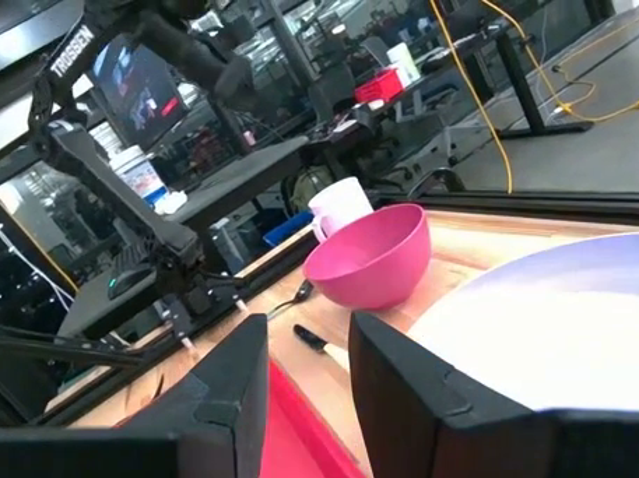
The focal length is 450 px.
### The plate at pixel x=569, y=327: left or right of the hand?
right

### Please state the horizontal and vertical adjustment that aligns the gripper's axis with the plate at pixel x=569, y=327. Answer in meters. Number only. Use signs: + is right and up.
0.22, -0.12

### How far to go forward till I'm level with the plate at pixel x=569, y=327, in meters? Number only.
0.21

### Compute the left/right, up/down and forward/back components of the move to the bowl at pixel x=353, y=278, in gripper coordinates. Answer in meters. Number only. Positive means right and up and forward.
0.08, -0.13, 0.33

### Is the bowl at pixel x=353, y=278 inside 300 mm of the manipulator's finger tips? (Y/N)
N.

